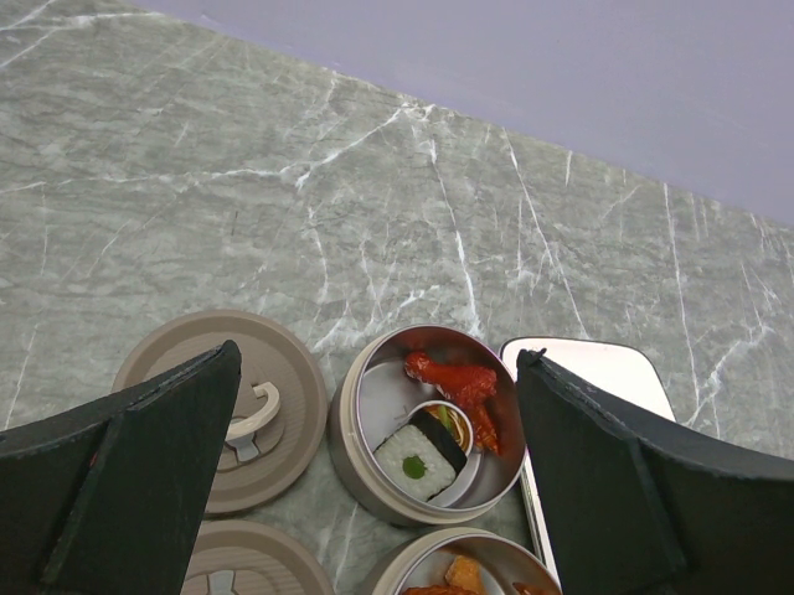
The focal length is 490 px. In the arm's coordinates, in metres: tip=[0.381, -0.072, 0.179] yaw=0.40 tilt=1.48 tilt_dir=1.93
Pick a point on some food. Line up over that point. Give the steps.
Food: pixel (419, 458)
Going straight down, the gripper lands at: (282, 471)
Gap right in the image ~ 0.070 m
Gap up in the image ~ 0.009 m
Image right, in the arm's axes = (cos(yaw), sin(yaw)) = (cos(0.40), sin(0.40)) = (0.921, 0.389)
Image up, in the arm's axes = (-sin(yaw), cos(yaw)) = (-0.389, 0.921)
Move = gap right * image right + gap up * image up = 0.070 * (0.921, 0.389) + 0.009 * (-0.389, 0.921) = (0.061, 0.036) m
New position = tip + move = (0.381, -0.072) + (0.061, 0.036) = (0.442, -0.036) m
Length of the move = sqrt(0.061**2 + 0.036**2) = 0.071 m
Lined up already (within 0.02 m)? 0.071 >= 0.02, so no
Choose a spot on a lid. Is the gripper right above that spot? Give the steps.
Lid: pixel (282, 402)
Going straight down, the gripper lands at: (282, 471)
Gap right in the image ~ -0.005 m
Gap up in the image ~ 0.040 m
Image right, in the arm's axes = (cos(yaw), sin(yaw)) = (cos(0.40), sin(0.40)) = (0.921, 0.389)
Image up, in the arm's axes = (-sin(yaw), cos(yaw)) = (-0.389, 0.921)
Move = gap right * image right + gap up * image up = -0.005 * (0.921, 0.389) + 0.040 * (-0.389, 0.921) = (-0.020, 0.035) m
New position = tip + move = (0.381, -0.072) + (-0.020, 0.035) = (0.361, -0.037) m
Length of the move = sqrt((-0.020)**2 + 0.035**2) = 0.040 m
Lined up (within 0.02 m)? 0.040 >= 0.02, so no
